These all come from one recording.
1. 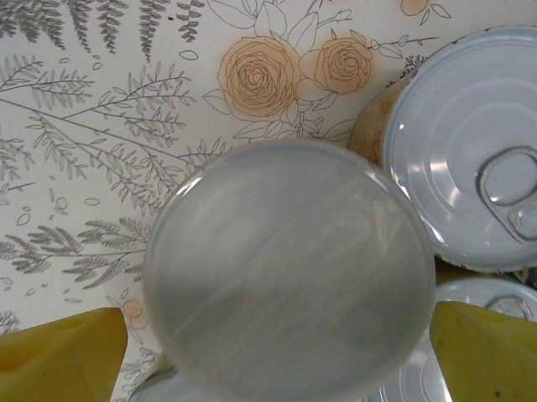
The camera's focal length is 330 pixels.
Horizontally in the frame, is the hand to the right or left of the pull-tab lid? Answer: left
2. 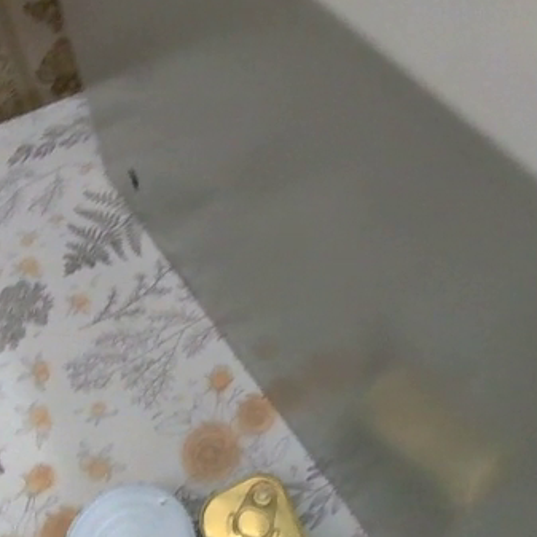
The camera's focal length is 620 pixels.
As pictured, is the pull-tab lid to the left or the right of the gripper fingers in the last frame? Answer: left
